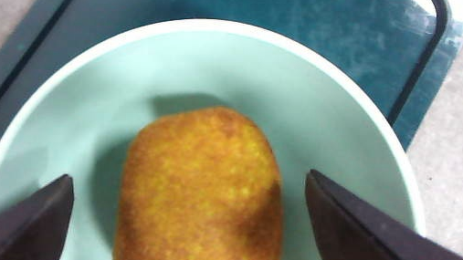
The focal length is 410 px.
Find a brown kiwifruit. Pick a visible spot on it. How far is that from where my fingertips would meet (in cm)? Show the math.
Where the fingertips would meet: pixel (194, 184), depth ~ 12.3 cm
Brown kiwifruit: pixel (199, 206), depth ~ 12.0 cm
Ahead = object depth - fingertip depth = 12.0 - 12.3 = -0.3 cm
Right of the fingertips ~ 0.1 cm
Down from the fingertips ~ 0.6 cm
Distance = sqrt(ahead**2 + right**2 + down**2) = sqrt((-0.3)**2 + 0.1**2 + 0.6**2) = 0.7 cm
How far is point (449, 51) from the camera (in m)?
0.178
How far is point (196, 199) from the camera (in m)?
0.121
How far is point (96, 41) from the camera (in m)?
0.178
